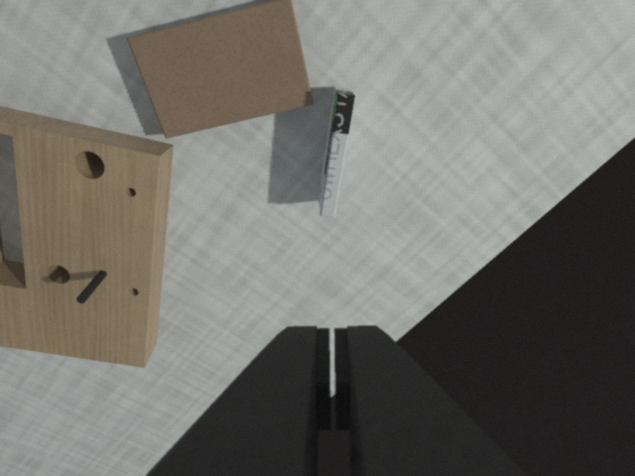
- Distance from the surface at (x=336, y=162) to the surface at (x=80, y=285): 160 millimeters
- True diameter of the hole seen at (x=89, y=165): 14 millimeters
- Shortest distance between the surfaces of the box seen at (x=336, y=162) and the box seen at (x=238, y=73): 10 millimeters
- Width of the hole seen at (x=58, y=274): 12 millimeters
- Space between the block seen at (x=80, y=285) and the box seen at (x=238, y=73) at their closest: 6 millimeters
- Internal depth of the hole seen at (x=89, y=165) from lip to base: 22 millimeters
